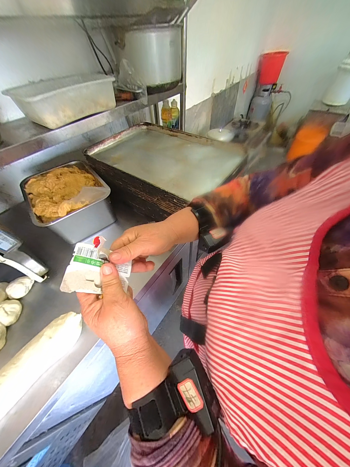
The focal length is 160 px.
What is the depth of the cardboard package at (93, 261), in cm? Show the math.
Edge pixels: (66, 267), (131, 267)
True size ≈ 8.9 cm
Size in the image = 131 − 66 = 65 px
Distance from the camera = focal length × true size / size in the image = 160 × 8.9 / 65 = 21.9 cm
